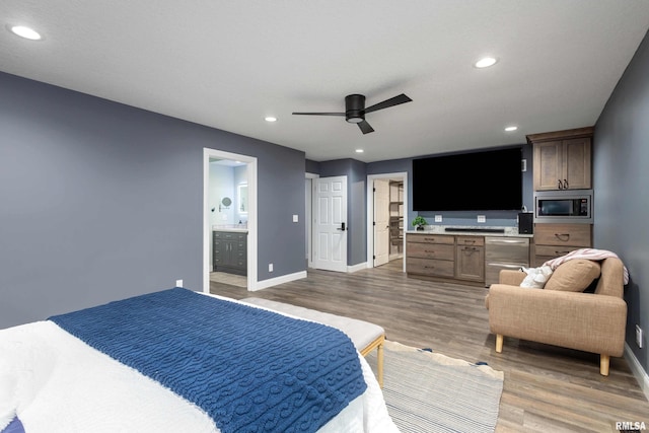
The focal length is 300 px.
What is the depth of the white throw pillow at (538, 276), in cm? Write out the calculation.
Edges: (522, 270), (552, 270)
Physical size ≈ 27.7 cm
Apparent size = 552 − 522 = 30 px
Depth = focal length × physical size ÷ apparent size = 300 × 27.7 ÷ 30 = 277.0 cm
